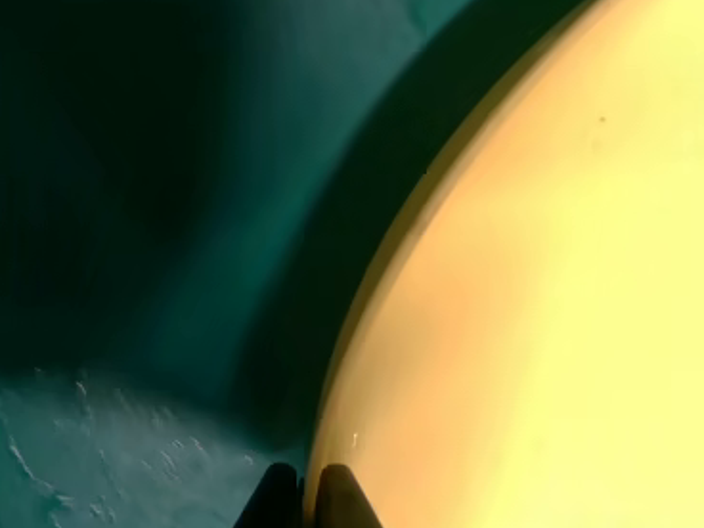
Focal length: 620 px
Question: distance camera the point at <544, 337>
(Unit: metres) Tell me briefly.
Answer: 0.101 metres.

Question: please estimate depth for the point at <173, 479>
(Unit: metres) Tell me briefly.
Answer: About 0.100 metres from the camera.

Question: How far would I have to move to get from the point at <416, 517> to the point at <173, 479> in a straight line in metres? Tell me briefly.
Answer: Looks like 0.042 metres.

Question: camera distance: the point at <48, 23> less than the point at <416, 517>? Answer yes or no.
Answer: yes

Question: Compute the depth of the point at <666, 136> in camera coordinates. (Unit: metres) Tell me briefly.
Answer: The depth is 0.094 metres.

